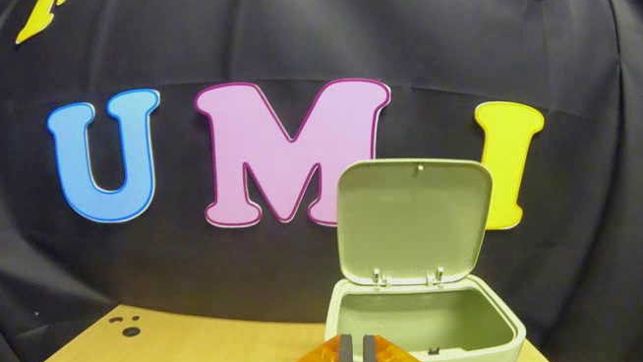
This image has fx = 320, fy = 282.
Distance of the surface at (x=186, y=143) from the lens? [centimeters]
56.0 centimeters
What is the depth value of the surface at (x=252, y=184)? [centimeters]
58.3 centimeters
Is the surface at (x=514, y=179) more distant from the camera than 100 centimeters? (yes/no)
no
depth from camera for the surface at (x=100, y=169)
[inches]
21.6 inches
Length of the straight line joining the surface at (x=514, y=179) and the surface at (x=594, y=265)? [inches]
15.7 inches
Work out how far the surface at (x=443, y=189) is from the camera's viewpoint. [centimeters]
38.0 centimeters
